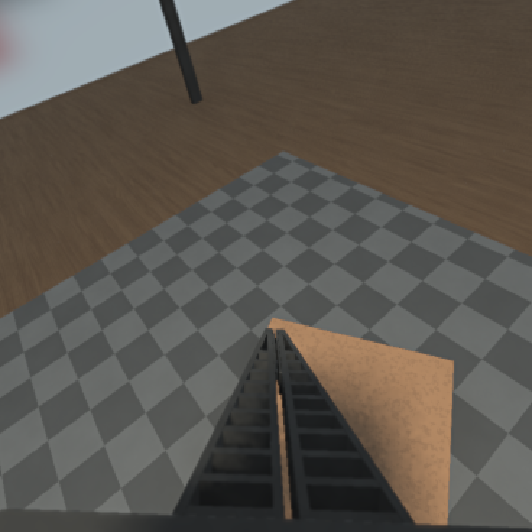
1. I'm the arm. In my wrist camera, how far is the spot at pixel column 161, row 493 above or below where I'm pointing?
Down: 21.5 cm.
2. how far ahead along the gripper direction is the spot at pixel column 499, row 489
10.4 cm.
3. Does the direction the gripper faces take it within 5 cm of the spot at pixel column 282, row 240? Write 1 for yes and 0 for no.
1
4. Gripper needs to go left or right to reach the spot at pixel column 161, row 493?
Left.
